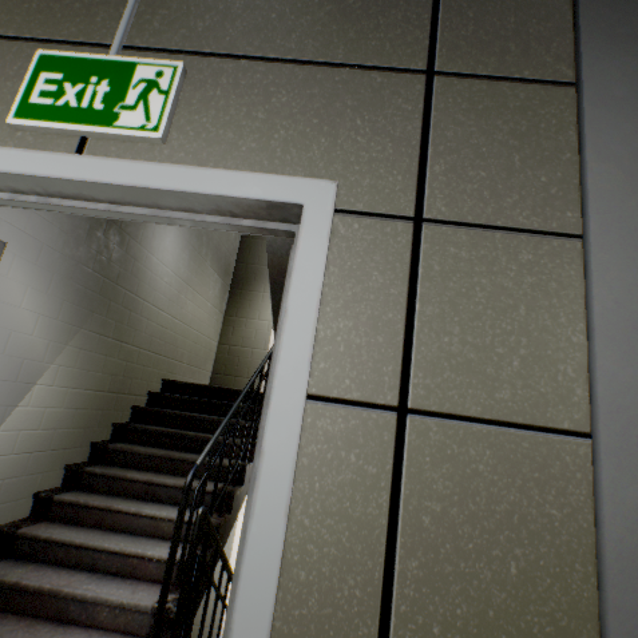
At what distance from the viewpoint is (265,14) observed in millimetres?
1326

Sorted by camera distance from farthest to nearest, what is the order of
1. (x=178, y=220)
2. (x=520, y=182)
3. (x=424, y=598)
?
(x=178, y=220) → (x=520, y=182) → (x=424, y=598)

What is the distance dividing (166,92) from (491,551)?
1.46 meters

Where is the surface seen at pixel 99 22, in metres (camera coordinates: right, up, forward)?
(-0.72, 0.99, 1.36)

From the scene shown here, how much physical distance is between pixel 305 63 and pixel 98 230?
10.3ft

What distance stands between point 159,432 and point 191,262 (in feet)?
7.76

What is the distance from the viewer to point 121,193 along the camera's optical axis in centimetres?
122

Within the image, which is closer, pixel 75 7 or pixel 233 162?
pixel 233 162

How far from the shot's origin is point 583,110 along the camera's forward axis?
3.74ft

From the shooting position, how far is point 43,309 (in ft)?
10.9

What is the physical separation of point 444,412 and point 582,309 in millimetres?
438

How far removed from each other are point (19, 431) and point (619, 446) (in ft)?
12.3

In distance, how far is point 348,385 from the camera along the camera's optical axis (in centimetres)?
105

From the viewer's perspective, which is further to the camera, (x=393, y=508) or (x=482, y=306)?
(x=482, y=306)

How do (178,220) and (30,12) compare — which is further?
(30,12)

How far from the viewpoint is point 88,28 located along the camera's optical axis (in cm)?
136

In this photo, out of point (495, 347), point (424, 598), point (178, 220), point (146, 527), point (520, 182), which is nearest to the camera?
point (424, 598)

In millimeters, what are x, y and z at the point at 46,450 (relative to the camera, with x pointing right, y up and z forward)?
(-2184, -1028, 3635)

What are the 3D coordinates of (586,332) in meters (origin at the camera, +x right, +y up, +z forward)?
(0.66, -0.03, 1.04)

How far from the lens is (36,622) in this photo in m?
2.80

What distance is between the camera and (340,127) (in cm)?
121

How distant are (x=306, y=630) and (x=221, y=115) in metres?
1.32

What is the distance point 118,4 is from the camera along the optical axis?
1.37m
